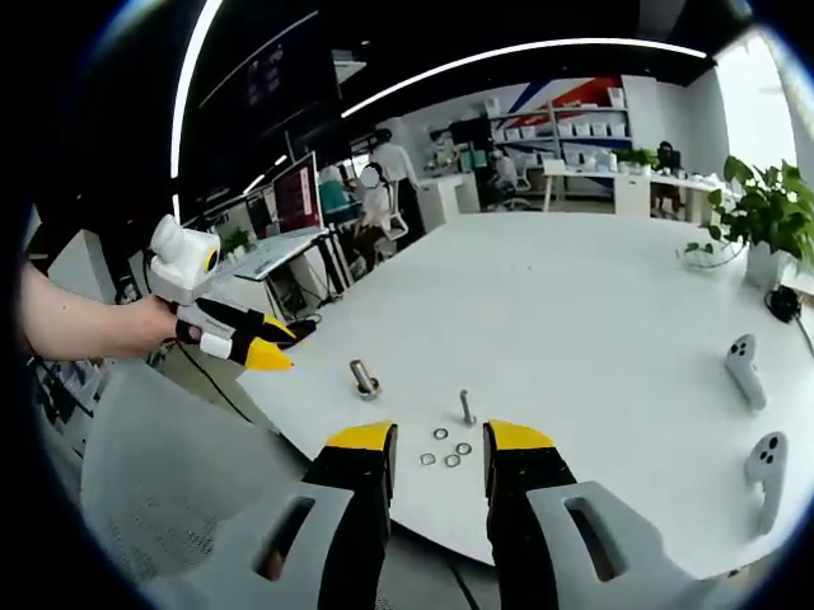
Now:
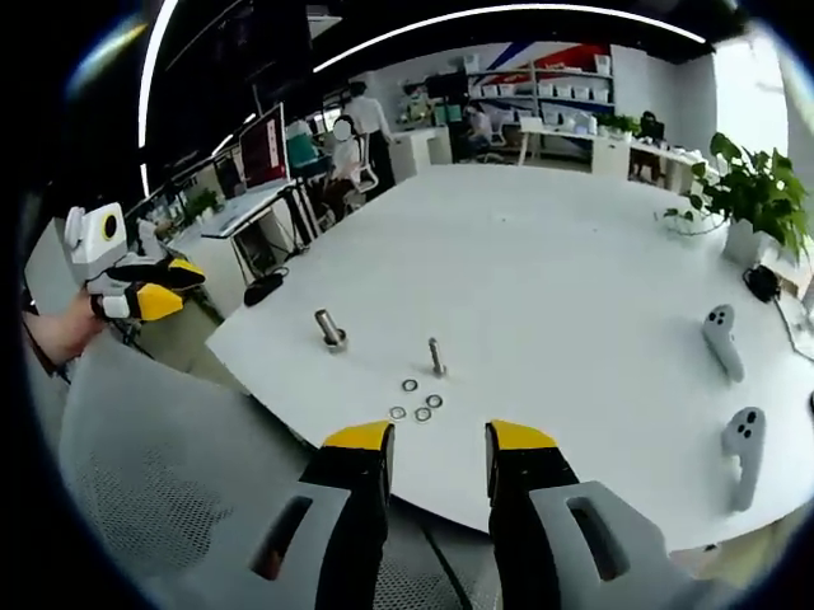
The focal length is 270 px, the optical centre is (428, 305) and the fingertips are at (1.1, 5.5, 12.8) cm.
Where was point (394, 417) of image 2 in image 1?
[424, 463]
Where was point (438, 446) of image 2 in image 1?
[465, 489]
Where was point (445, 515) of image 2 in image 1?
[468, 555]
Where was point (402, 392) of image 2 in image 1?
[433, 439]
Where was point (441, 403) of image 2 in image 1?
[471, 450]
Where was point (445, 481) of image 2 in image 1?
[472, 522]
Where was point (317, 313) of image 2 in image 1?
[351, 362]
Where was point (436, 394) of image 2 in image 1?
[466, 442]
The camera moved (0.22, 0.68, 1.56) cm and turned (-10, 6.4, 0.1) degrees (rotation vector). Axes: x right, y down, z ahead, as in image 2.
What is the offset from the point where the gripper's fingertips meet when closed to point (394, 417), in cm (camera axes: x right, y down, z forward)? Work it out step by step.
Same point in image 1: (424, 463)
Lens distortion: too large to triangulate
Depth by eye ≈ 28.0 cm
Right of the camera ≈ -3.8 cm
Down from the camera ≈ 12.5 cm
Offset = (right, down, depth) − fingertips = (-3.8, 12.5, 28.0) − (1.1, 5.5, 12.8) = (-4.9, 7.0, 15.2) cm
Is that point where the fingertips would close? no
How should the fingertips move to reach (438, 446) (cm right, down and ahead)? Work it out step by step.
Same point in image 1: (465, 489)
Lens distortion: too large to triangulate
Depth by eye ≈ 24.6 cm
Right of the camera ≈ 1.0 cm
Down from the camera ≈ 14.4 cm
Offset = (right, down, depth) − fingertips = (1.0, 14.4, 24.6) − (1.1, 5.5, 12.8) = (-0.1, 8.9, 11.8) cm
Is that point where the fingertips would close? no
